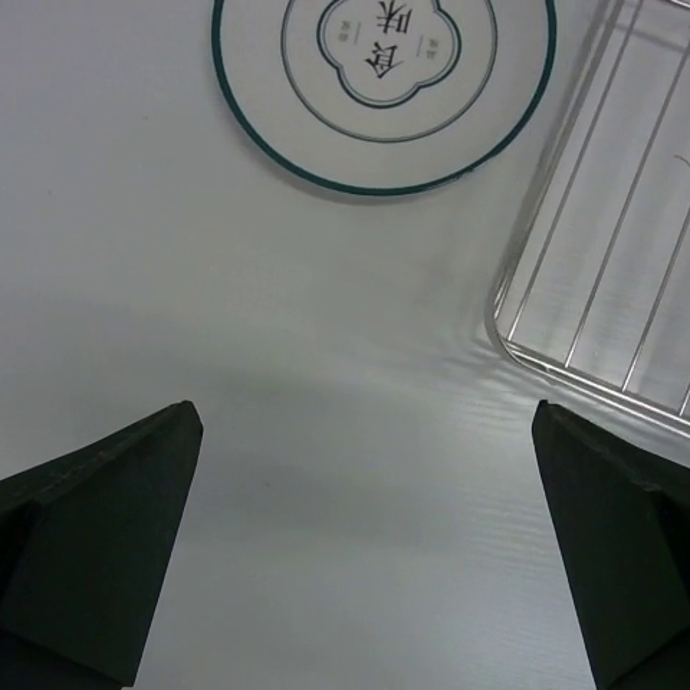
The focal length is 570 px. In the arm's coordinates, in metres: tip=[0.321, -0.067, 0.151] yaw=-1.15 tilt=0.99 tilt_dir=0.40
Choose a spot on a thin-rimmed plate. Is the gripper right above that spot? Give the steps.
Thin-rimmed plate: pixel (384, 74)
Spot straight below the gripper: (370, 415)
Offset right in the image ≈ 0.010 m
Offset up in the image ≈ 0.184 m
Image right, in the arm's axes = (cos(yaw), sin(yaw)) = (cos(-1.15), sin(-1.15)) = (0.408, -0.913)
Image up, in the arm's axes = (-sin(yaw), cos(yaw)) = (0.913, 0.408)
Move = offset right × image right + offset up × image up = 0.010 × (0.408, -0.913) + 0.184 × (0.913, 0.408) = (0.172, 0.066) m
New position = tip + move = (0.321, -0.067) + (0.172, 0.066) = (0.493, -0.001) m
Length of the move = √(0.172² + 0.066²) = 0.184 m
Lined up (within 0.02 m)? 0.184 ≥ 0.02, so no
